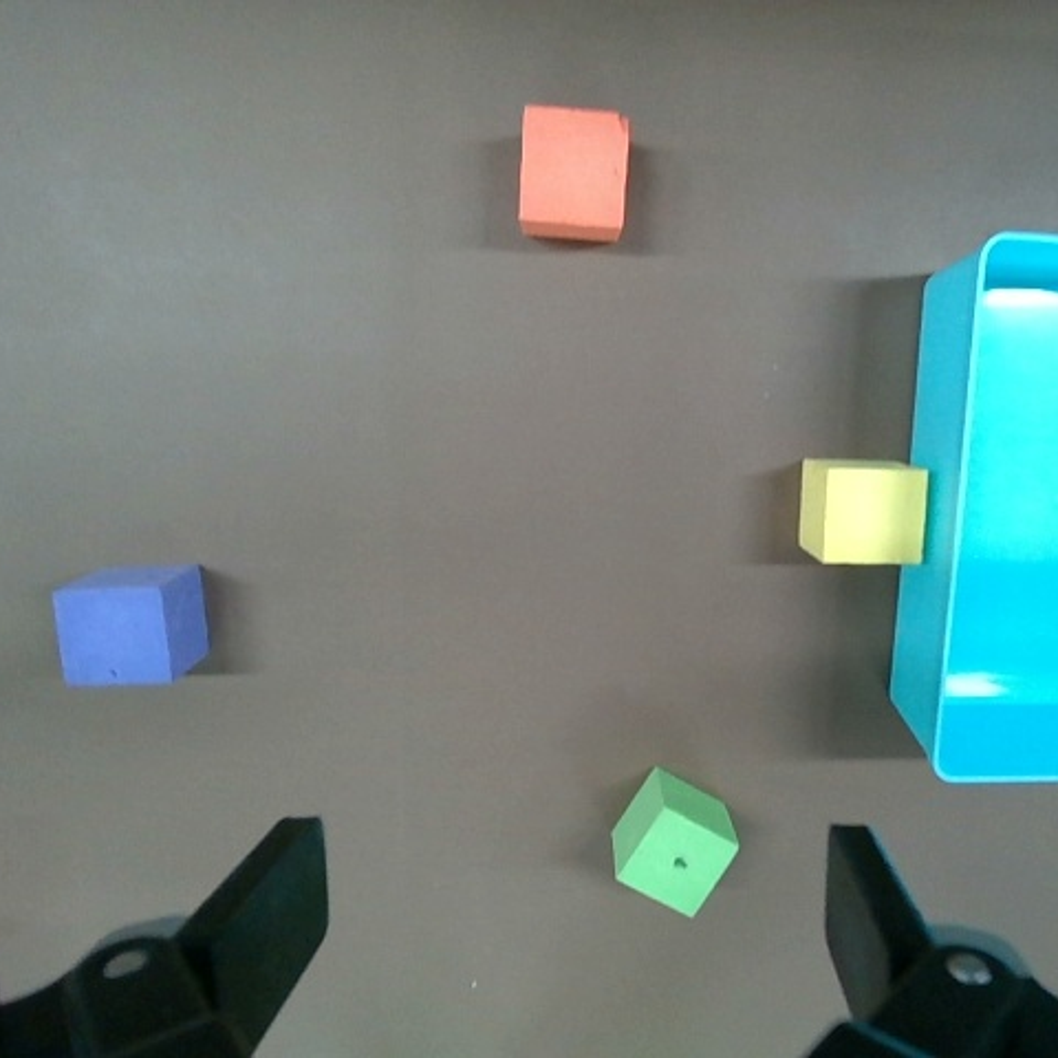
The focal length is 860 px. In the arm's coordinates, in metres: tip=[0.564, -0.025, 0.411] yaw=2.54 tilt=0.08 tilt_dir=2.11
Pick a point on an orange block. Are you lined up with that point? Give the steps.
Orange block: pixel (574, 148)
Where the gripper would land: (575, 531)
Gap right in the image ≈ 0.004 m
Gap up in the image ≈ 0.226 m
Image right, in the arm's axes = (cos(yaw), sin(yaw)) = (cos(2.54), sin(2.54)) = (-0.824, 0.566)
Image up, in the arm's axes = (-sin(yaw), cos(yaw)) = (-0.566, -0.824)
Move = gap right * image right + gap up * image up = 0.004 * (-0.824, 0.566) + 0.226 * (-0.566, -0.824) = (-0.131, -0.184) m
Target = tip + move = (0.564, -0.025) + (-0.131, -0.184) = (0.433, -0.209) m
Distance to move = sqrt((-0.131)^2 + (-0.184)^2) = 0.226 m
Lined up (within 0.02 m)? 0.226 >= 0.02, so no
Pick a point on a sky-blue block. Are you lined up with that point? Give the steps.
Sky-blue block: pixel (133, 627)
Where the gripper would land: (575, 531)
Gap right in the image ≈ -0.263 m
Gap up in the image ≈ -0.042 m
Image right, in the arm's axes = (cos(yaw), sin(yaw)) = (cos(2.54), sin(2.54)) = (-0.824, 0.566)
Image up, in the arm's axes = (-sin(yaw), cos(yaw)) = (-0.566, -0.824)
Move = gap right * image right + gap up * image up = -0.263 * (-0.824, 0.566) + (-0.042) * (-0.566, -0.824) = (0.240, -0.114) m
Target = tip + move = (0.564, -0.025) + (0.240, -0.114) = (0.804, -0.139) m
Distance to move = sqrt(0.240^2 + (-0.114)^2) = 0.266 m
Lined up (within 0.02 m)? 0.266 >= 0.02, so no
